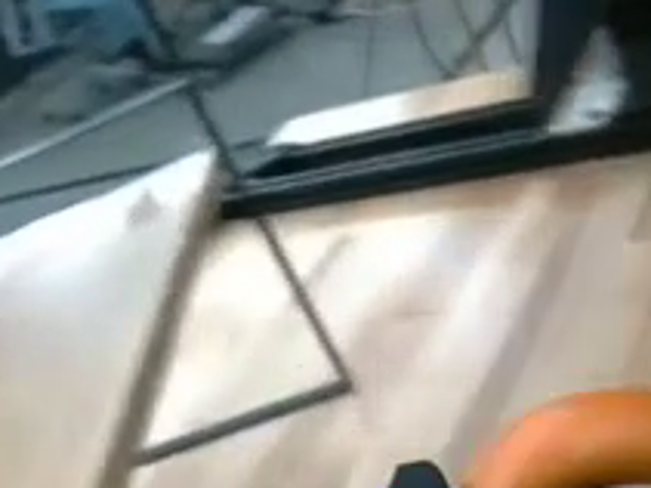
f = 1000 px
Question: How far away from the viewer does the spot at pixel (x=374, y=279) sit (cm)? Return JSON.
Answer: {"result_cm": 62.1}

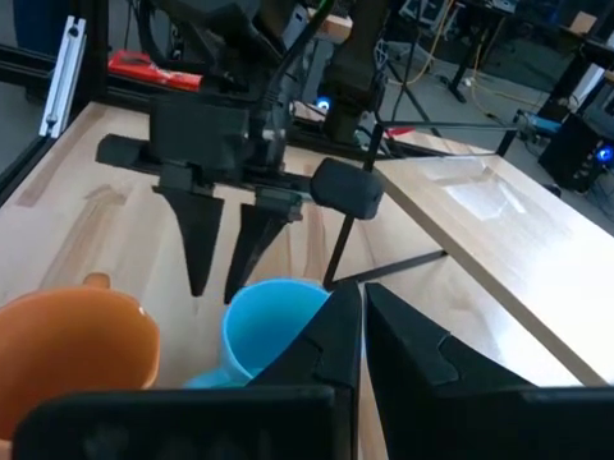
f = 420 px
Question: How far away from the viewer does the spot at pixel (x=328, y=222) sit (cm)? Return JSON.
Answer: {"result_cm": 51.8}

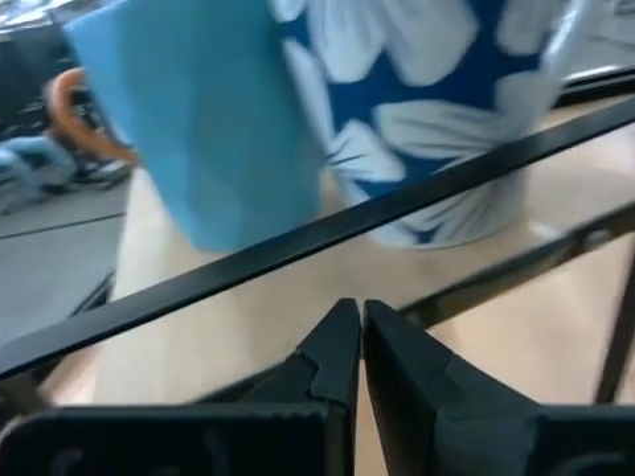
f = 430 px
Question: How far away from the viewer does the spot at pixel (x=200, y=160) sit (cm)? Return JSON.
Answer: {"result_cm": 19.1}

